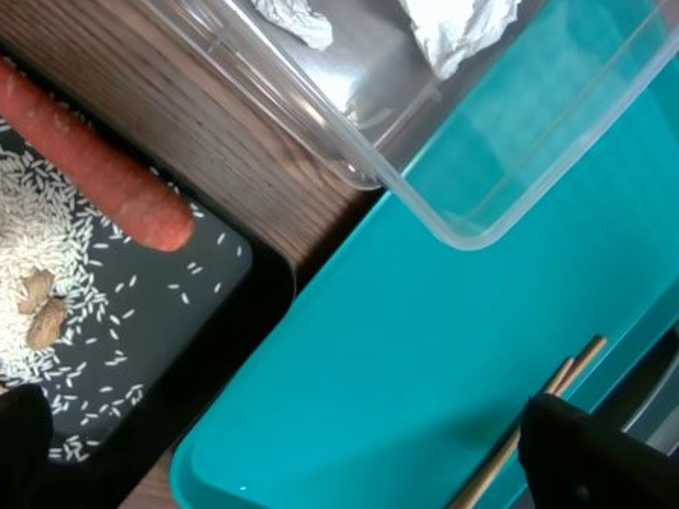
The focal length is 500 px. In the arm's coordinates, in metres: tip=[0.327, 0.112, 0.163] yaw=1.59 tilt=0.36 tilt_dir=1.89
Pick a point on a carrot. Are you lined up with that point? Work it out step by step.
Carrot: pixel (114, 181)
Going straight down, the gripper lands at: (177, 208)
Error right in the picture ≈ -0.025 m
Error up in the picture ≈ 0.013 m
Picture right, in the arm's axes = (cos(yaw), sin(yaw)) = (cos(1.59), sin(1.59)) = (-0.019, 1.000)
Picture up, in the arm's axes = (-sin(yaw), cos(yaw)) = (-1.000, -0.019)
Move = error right · picture right + error up · picture up = -0.025 · (-0.019, 1.000) + 0.013 · (-1.000, -0.019) = (-0.013, -0.025) m
Goal = tip + move = (0.327, 0.112) + (-0.013, -0.025) = (0.314, 0.087) m
Length of the move = √((-0.013)² + (-0.025)²) = 0.028 m
Lined up (within 0.02 m)? 0.028 ≥ 0.02, so no
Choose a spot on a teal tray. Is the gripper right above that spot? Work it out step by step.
Teal tray: pixel (357, 420)
Going straight down, the gripper lands at: (177, 208)
Error right in the picture ≈ 0.116 m
Error up in the picture ≈ -0.171 m
Picture right, in the arm's axes = (cos(yaw), sin(yaw)) = (cos(1.59), sin(1.59)) = (-0.019, 1.000)
Picture up, in the arm's axes = (-sin(yaw), cos(yaw)) = (-1.000, -0.019)
Move = error right · picture right + error up · picture up = 0.116 · (-0.019, 1.000) + (-0.171) · (-1.000, -0.019) = (0.169, 0.119) m
Goal = tip + move = (0.327, 0.112) + (0.169, 0.119) = (0.496, 0.231) m
Length of the move = √(0.169² + 0.119²) = 0.207 m
Lined up (within 0.02 m)? 0.207 ≥ 0.02, so no
